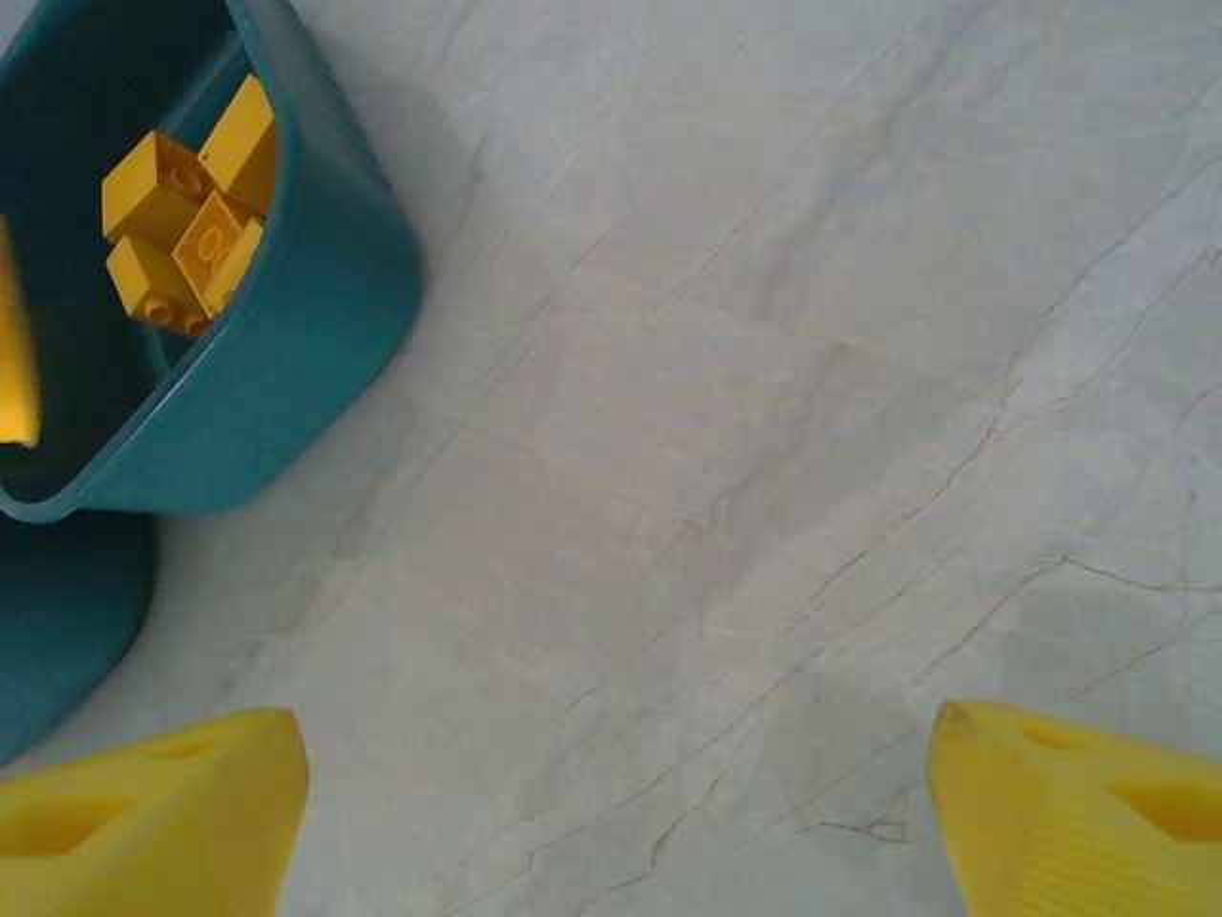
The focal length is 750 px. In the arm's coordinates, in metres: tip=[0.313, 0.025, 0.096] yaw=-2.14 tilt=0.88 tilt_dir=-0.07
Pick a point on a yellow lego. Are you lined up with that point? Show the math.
Yellow lego: at (155, 191)
Where the gripper would land if it went straight down: (807, 714)
Gap right in the picture ≈ -0.236 m
Gap up in the picture ≈ 0.198 m
Picture right, in the arm's axes = (cos(yaw), sin(yaw)) = (cos(-2.14), sin(-2.14)) = (-0.539, -0.842)
Picture up, in the arm's axes = (-sin(yaw), cos(yaw)) = (0.842, -0.539)
Move = gap right × picture right + gap up × picture up = -0.236 × (-0.539, -0.842) + 0.198 × (0.842, -0.539) = (0.294, 0.092) m
Target = tip + move = (0.313, 0.025) + (0.294, 0.092) = (0.607, 0.117) m
Distance to move = √(0.294² + 0.092²) = 0.308 m
Lined up (within 0.02 m)? 0.308 ≥ 0.02, so no
